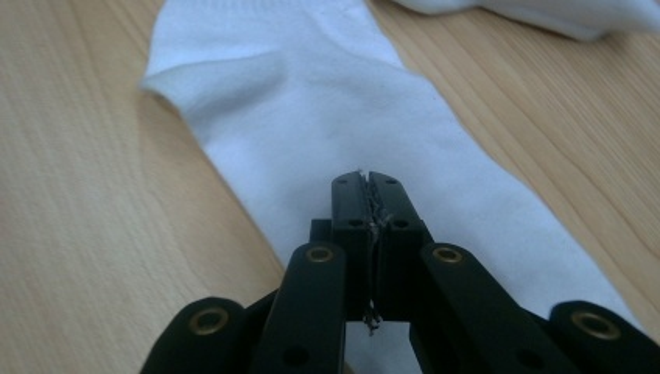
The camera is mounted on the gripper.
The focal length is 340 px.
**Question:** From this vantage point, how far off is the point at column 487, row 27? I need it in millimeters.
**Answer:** About 143 millimeters

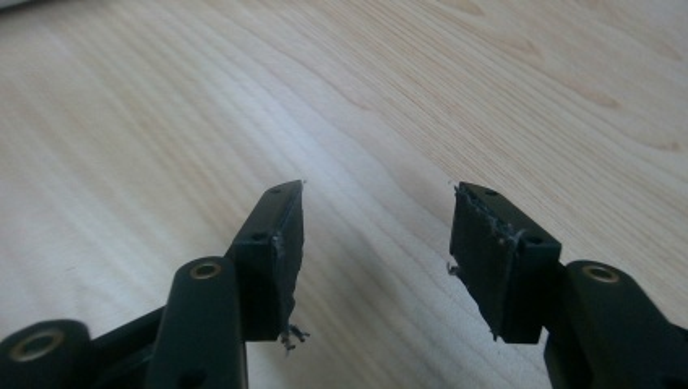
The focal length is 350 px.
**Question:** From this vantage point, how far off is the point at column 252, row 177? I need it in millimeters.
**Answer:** About 144 millimeters

